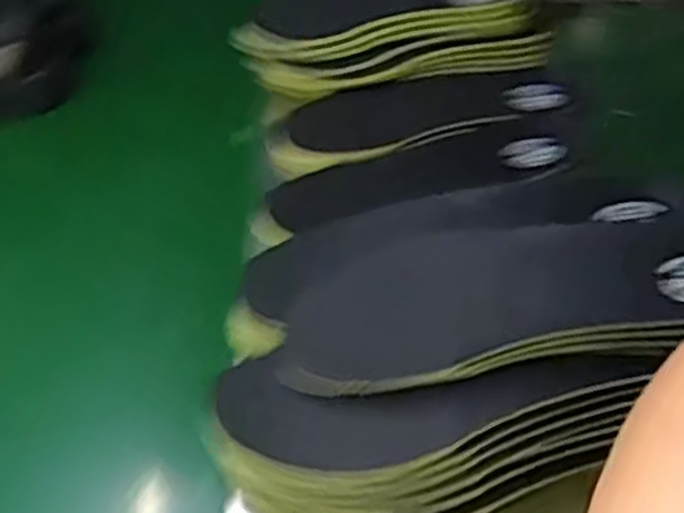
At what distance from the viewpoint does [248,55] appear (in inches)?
33.91

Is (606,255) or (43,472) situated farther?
(43,472)

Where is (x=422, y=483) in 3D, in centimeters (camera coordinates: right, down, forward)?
(4.7, 13.4, 52.1)

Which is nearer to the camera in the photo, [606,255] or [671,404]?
[671,404]

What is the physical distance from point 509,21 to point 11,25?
1.727 ft

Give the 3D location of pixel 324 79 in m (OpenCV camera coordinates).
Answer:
(-0.018, -0.182, 0.862)

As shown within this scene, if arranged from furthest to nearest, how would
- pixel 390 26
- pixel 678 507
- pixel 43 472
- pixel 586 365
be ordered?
pixel 390 26, pixel 43 472, pixel 586 365, pixel 678 507

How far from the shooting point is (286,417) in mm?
534

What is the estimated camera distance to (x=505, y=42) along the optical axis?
2.818 feet

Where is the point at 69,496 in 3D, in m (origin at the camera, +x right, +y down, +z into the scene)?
(-0.230, 0.202, 0.708)

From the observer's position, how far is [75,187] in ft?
2.869

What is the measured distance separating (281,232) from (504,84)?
30.8cm

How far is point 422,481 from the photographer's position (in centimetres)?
52.1

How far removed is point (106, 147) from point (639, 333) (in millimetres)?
585

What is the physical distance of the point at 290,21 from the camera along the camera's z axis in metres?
1.243

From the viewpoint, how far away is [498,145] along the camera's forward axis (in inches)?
30.66

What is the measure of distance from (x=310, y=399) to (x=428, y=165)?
301mm

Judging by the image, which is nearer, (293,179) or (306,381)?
(306,381)

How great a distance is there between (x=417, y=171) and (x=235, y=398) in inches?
11.80

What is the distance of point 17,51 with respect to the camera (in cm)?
86.9

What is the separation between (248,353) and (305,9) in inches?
30.32

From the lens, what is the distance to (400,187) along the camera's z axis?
2.461 ft

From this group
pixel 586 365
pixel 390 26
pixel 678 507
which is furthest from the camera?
pixel 390 26
